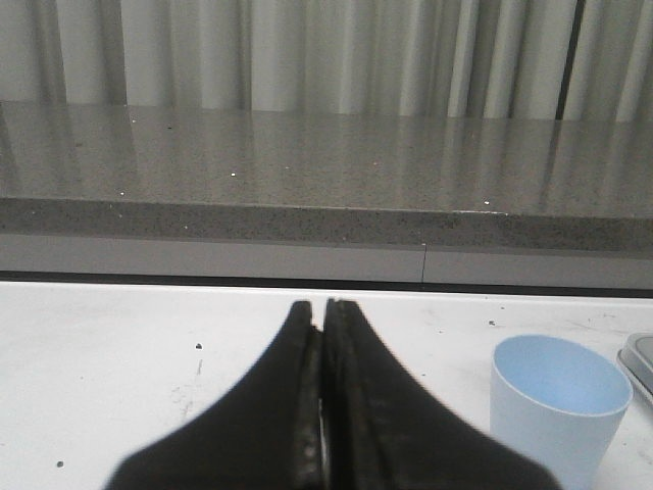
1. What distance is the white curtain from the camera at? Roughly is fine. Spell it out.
one thousand one hundred two millimetres
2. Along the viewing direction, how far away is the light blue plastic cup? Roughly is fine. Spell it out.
three hundred twenty-four millimetres
